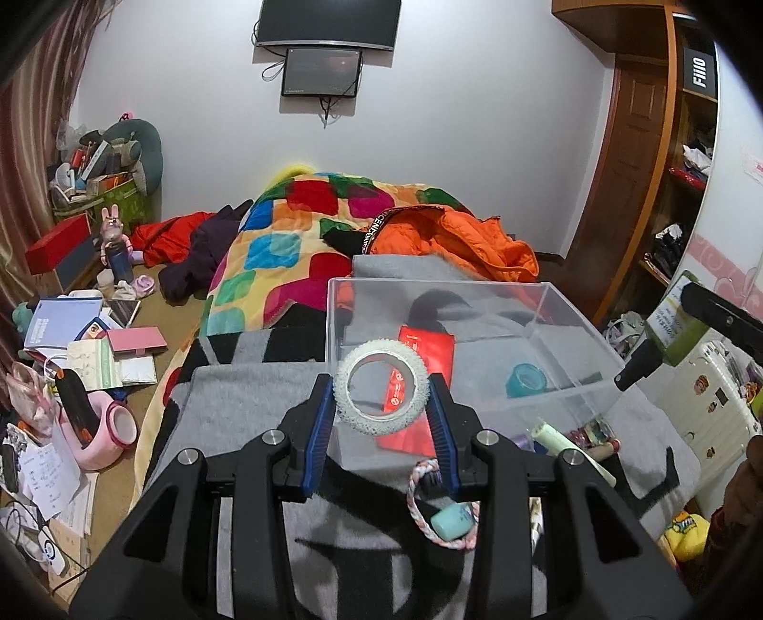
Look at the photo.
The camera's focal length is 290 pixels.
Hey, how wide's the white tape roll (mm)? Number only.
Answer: 37
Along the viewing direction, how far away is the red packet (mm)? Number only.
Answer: 276
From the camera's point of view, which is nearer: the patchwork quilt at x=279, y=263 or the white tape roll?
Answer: white tape roll
